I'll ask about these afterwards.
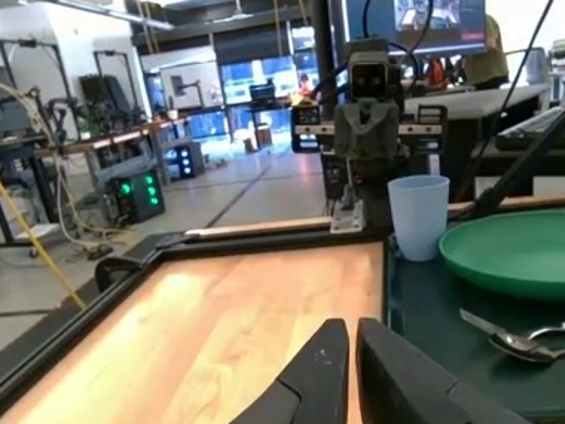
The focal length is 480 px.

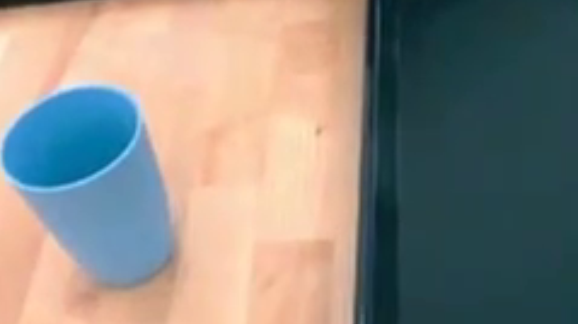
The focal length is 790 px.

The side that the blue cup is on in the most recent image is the left.
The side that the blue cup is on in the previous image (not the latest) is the right.
